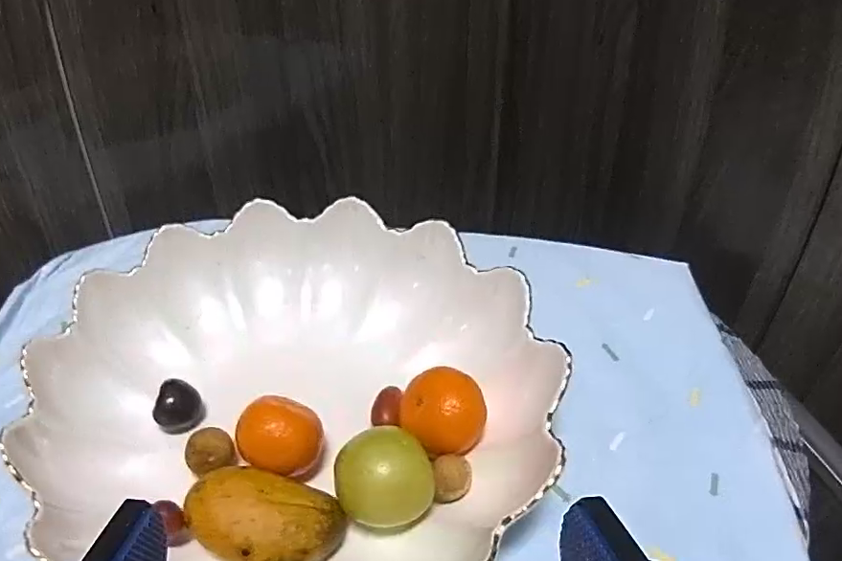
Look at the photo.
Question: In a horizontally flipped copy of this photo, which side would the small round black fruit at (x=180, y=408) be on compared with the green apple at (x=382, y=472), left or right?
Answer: right

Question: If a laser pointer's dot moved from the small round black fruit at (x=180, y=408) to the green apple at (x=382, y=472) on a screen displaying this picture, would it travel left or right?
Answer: right

